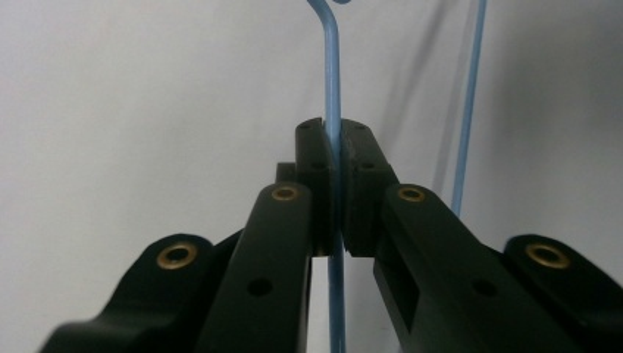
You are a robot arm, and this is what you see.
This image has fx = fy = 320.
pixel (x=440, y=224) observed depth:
6.9 centimeters.
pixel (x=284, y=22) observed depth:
20.8 centimeters.
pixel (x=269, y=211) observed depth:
7.5 centimeters.
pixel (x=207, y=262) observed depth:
6.2 centimeters.
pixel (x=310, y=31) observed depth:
20.3 centimeters.
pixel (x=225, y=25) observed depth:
21.2 centimeters.
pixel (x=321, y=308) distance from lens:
14.9 centimeters.
